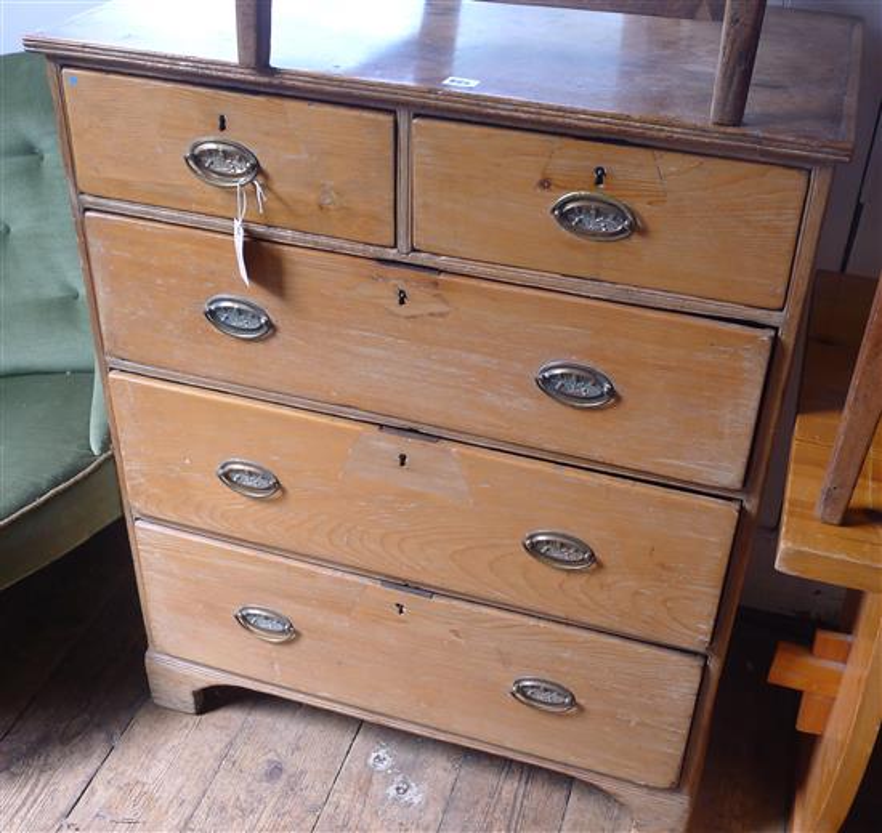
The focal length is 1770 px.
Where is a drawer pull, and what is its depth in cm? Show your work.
Position in the image: (594, 215)
Endpoints: (552, 207), (635, 225)
Apparent size = sqrt((635 - 552)^2 + (225 - 207)^2) = 85 px
True size ≈ 9.2 cm
Depth = focal length * true size / apparent size = 1770 * 9.2 / 85 = 191.6 cm
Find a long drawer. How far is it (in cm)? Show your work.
Position in the image: (438, 350)
Endpoints: (97, 282), (756, 412)
Apparent size = sqrt((756 - 97)^2 + (412 - 282)^2) = 672 px
True size ≈ 78.2 cm
Depth = focal length * true size / apparent size = 1770 * 78.2 / 672 = 206.0 cm
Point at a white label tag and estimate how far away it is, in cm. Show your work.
Position in the image: (239, 249)
Endpoints: (236, 218), (246, 285)
Apparent size = sqrt((246 - 236)^2 + (285 - 218)^2) = 68 px
True size ≈ 7.9 cm
Depth = focal length * true size / apparent size = 1770 * 7.9 / 68 = 205.6 cm
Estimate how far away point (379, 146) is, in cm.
194.6
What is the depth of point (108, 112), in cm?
203.1
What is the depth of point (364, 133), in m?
1.943
